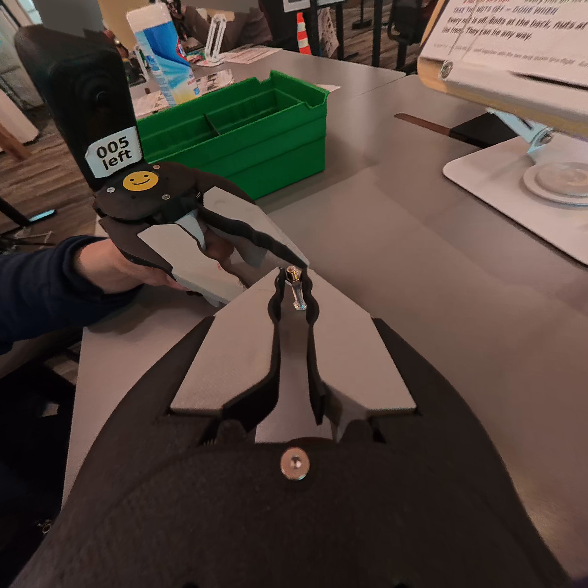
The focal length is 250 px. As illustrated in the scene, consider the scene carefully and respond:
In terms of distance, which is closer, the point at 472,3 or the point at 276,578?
the point at 276,578

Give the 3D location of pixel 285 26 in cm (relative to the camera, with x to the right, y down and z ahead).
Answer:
(-6.0, -184.5, 170.0)

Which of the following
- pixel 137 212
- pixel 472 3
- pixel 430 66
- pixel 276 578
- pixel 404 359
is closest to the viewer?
pixel 276 578

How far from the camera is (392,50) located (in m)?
3.174

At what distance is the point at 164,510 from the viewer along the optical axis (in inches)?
1.71

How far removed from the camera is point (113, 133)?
16.6 cm

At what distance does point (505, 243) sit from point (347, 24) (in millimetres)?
6575

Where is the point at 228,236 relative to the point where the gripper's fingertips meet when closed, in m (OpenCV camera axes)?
(-0.056, -0.036, 0.061)

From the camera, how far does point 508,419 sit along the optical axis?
0.166 meters

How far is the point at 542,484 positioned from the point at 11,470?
0.443 metres

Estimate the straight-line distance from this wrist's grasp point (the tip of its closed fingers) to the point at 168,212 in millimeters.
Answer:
110

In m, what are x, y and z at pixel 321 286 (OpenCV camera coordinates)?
(0.013, -0.004, 0.116)

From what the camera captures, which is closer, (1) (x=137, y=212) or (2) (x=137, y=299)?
(1) (x=137, y=212)

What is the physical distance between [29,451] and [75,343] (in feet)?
0.508

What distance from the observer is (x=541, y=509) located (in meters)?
0.139

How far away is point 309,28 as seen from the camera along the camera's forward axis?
263.5 cm

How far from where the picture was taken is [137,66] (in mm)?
1627

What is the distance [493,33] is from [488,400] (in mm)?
298

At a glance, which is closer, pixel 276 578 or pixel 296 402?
pixel 276 578

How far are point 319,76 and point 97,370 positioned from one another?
88.4cm

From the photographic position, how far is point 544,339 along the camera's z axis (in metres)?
0.191

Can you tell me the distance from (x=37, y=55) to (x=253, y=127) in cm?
21.9

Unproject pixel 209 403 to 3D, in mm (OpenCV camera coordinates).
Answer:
(-22, 29, 65)

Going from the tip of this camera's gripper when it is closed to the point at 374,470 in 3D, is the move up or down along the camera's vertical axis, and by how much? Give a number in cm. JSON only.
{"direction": "down", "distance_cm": 4.9}

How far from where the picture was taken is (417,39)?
2.057 m

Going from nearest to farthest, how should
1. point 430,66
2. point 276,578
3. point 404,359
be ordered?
point 276,578, point 404,359, point 430,66

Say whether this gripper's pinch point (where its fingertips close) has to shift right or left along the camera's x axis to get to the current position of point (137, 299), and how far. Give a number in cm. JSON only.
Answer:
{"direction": "left", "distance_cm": 19.4}
